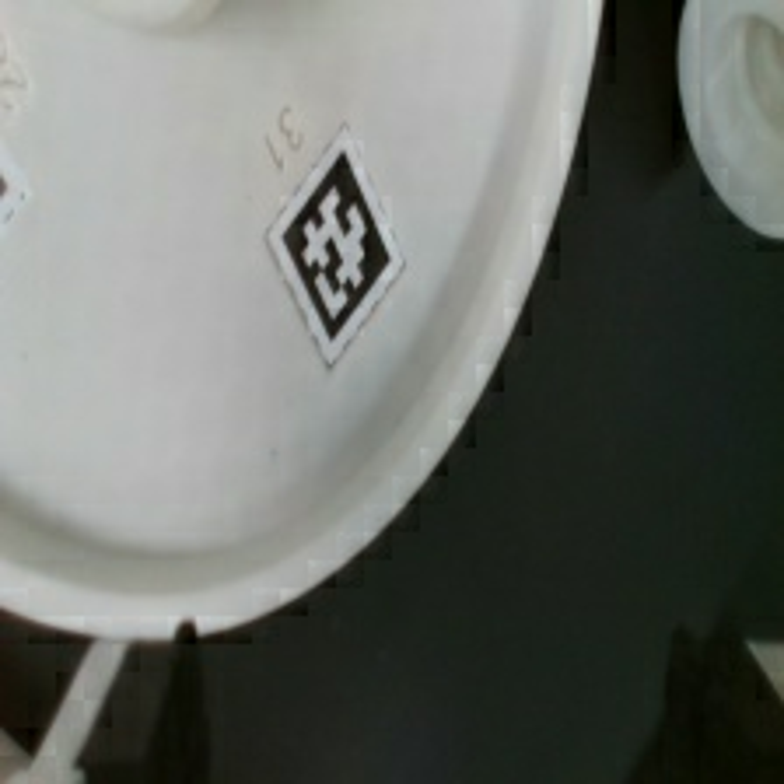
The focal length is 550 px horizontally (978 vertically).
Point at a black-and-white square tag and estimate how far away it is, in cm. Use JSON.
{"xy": [334, 243], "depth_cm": 14.1}
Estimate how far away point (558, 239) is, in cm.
15.3
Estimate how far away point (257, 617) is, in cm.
15.5
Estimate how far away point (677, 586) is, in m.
0.180
